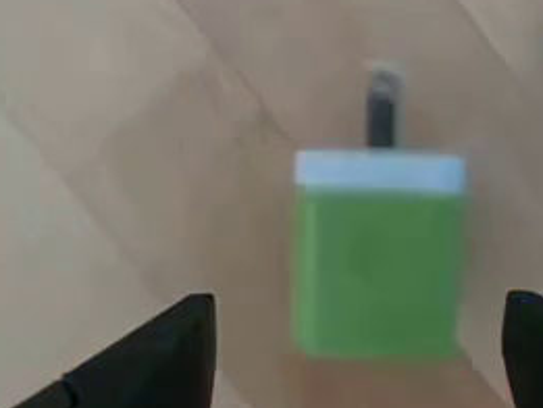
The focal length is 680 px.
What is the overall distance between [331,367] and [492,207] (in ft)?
0.170

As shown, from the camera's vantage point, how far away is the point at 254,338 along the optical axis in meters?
0.158

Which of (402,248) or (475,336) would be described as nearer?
(402,248)

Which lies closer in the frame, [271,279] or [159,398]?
[159,398]

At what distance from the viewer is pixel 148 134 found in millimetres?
155

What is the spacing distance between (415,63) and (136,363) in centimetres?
9.6

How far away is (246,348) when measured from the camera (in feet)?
0.519

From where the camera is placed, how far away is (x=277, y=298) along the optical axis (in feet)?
0.512

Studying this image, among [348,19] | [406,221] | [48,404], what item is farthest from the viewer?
[348,19]

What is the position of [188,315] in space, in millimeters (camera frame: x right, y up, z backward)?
(-12, -16, -96)

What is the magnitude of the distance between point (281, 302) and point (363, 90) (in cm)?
5.2

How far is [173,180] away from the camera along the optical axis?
0.156 meters

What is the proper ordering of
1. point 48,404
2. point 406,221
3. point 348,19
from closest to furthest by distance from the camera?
point 48,404
point 406,221
point 348,19

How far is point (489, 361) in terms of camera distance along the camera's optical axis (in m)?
0.152

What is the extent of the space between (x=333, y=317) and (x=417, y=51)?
0.062 metres

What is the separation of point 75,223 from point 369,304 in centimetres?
7.5

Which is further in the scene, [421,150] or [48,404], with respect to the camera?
[421,150]

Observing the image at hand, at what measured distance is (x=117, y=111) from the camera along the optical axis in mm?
156

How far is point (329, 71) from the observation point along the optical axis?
0.149 metres

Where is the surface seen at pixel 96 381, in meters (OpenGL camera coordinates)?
(-0.019, -0.019, -0.075)

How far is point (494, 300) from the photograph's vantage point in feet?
0.493

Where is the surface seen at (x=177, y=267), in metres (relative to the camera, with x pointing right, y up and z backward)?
(-0.021, -0.015, -0.158)

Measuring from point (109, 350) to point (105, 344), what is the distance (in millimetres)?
83
